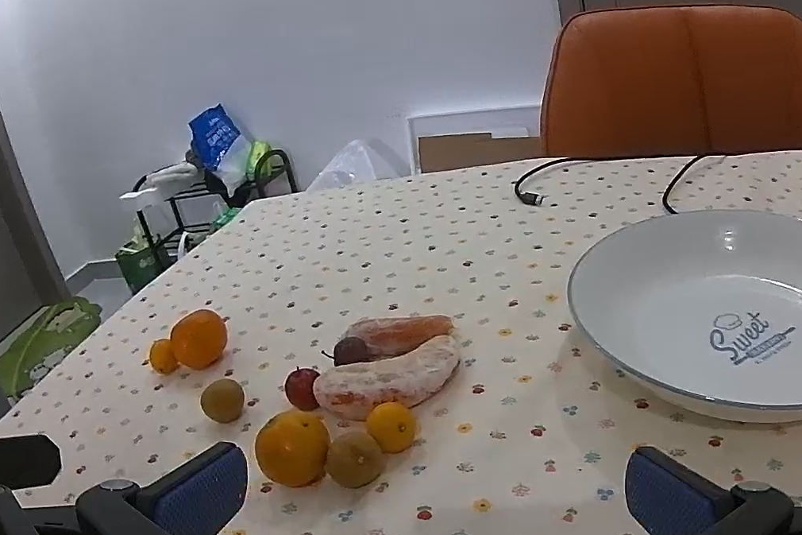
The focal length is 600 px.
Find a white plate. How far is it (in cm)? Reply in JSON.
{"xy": [766, 318], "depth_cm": 32.2}
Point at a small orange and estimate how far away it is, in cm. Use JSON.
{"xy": [198, 336], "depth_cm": 38.8}
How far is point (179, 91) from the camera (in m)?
2.00
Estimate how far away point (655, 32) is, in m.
0.68
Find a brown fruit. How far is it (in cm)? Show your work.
Position in the image: (356, 458)
Edge pixels: (334, 440), (374, 480)
Apparent size = √((374 - 334)² + (480 - 440)²) = 57 px
Actual size ≈ 2.7 cm
Depth = focal length × actual size / apparent size = 600 × 2.7 / 57 = 28.4 cm
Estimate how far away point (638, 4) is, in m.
1.48
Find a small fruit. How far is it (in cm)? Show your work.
Position in the image: (391, 422)
Edge pixels: (374, 408), (411, 445)
Apparent size = √((411 - 374)² + (445 - 408)²) = 52 px
Actual size ≈ 2.6 cm
Depth = focal length × actual size / apparent size = 600 × 2.6 / 52 = 30.0 cm
